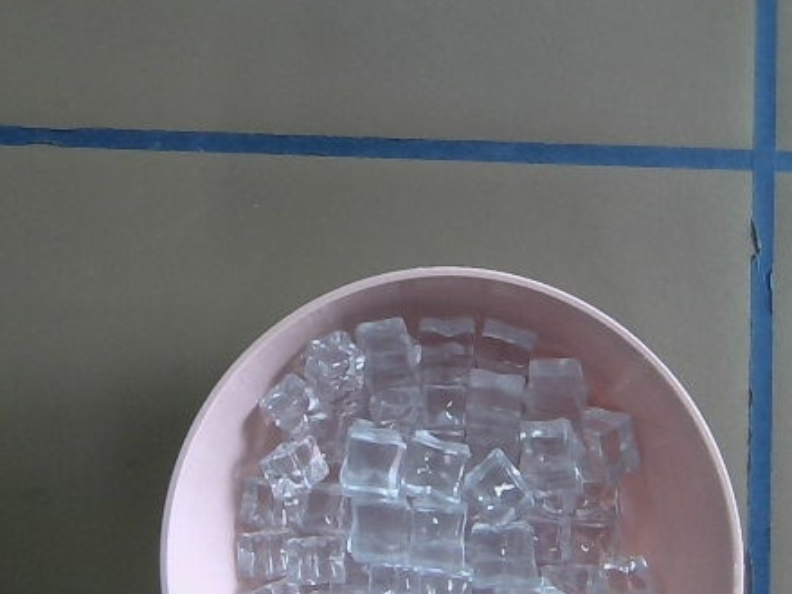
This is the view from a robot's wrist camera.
Would the ice near (371,470) go between two walls 2 inches apart?
A: No
B: Yes
B
